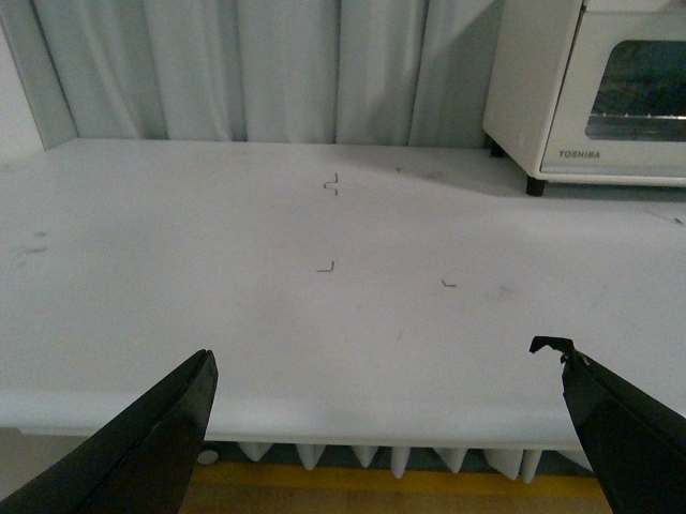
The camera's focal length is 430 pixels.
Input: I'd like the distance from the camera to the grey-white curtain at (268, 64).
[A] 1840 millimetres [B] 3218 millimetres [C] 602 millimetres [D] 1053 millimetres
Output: [C]
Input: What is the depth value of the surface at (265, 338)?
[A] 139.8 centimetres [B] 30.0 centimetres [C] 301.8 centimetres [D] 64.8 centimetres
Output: [B]
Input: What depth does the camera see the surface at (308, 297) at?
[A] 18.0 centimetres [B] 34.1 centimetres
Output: [B]
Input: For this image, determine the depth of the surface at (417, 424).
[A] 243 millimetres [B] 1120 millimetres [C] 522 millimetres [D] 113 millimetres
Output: [A]
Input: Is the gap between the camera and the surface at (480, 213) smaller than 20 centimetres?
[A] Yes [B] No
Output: [B]
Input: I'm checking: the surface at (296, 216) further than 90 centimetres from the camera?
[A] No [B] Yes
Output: [A]
